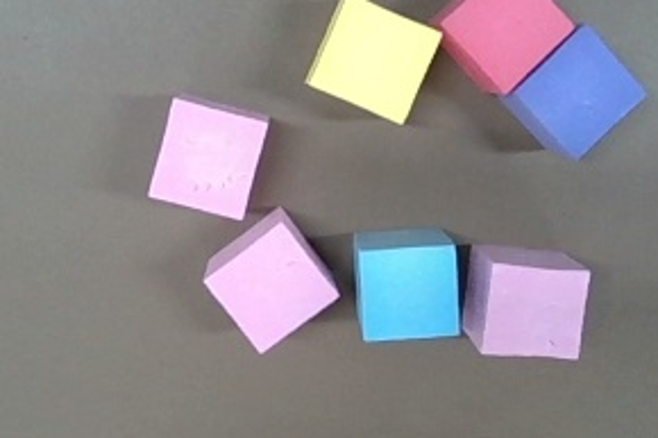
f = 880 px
Direction check: does moving the blue block located at x=409, y=291 to the pink block located at x=268, y=275 mean going left or right in the image? Format: JSON
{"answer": "left"}

Going by the image alone, is the blue block located at x=409, y=291 on the right or the left of the matt pink foam cube located at x=212, y=144? Format: JSON
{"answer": "right"}

Suppose the fingers open to 0.1 m. Is the matt pink foam cube located at x=212, y=144 too wide to slip between them? Format: JSON
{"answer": false}

is a 0.1 m opening between the fingers too small for the pink block located at x=268, y=275? Format: JSON
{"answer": false}

To drag the matt pink foam cube located at x=212, y=144 across to the blue block located at x=409, y=291, does it go up or down in the image? Format: JSON
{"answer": "down"}

